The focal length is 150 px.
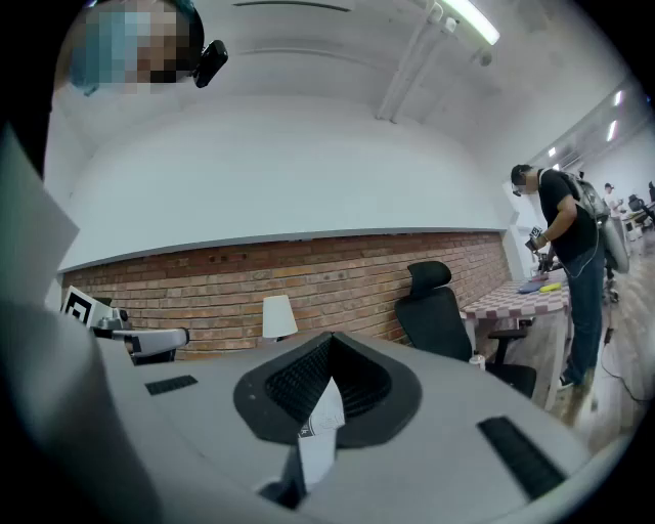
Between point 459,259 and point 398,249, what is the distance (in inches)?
27.59

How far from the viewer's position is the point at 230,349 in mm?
654

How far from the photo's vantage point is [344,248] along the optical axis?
37.37 inches

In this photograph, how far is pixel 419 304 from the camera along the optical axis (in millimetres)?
831

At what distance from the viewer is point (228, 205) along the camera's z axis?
2.348 feet

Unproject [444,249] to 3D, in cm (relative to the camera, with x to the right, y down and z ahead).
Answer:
(97.0, -7.9, 115.8)

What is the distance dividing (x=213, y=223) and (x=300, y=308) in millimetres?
639

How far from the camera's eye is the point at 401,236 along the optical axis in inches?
42.36

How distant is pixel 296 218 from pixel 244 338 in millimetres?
685

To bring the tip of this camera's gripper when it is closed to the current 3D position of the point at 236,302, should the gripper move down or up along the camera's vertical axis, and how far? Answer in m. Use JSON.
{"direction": "down", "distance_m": 0.181}

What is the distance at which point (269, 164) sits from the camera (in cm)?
84.1

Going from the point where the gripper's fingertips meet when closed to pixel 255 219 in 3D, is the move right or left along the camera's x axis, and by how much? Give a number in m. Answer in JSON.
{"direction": "left", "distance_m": 0.382}

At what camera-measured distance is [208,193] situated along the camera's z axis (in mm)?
700

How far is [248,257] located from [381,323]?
0.866 meters

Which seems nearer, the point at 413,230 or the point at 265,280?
the point at 265,280

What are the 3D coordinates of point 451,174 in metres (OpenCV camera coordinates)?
(1.308, -0.915, 1.314)

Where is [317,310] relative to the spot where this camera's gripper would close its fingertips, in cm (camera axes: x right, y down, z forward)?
(-6.9, 23.1, 70.6)

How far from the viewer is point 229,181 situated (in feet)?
2.456

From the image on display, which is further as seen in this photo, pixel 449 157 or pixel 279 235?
pixel 449 157

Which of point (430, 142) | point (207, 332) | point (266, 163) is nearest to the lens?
point (207, 332)

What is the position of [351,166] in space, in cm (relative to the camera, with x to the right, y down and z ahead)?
(13.8, -64.2, 98.2)

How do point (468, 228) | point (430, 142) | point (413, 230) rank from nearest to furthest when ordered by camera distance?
point (413, 230), point (468, 228), point (430, 142)

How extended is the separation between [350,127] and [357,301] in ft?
4.773

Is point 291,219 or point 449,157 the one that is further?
point 449,157

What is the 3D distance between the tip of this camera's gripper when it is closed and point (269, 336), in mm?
603

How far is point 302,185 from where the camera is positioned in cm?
84.7

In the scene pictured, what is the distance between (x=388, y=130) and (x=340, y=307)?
68.46 inches
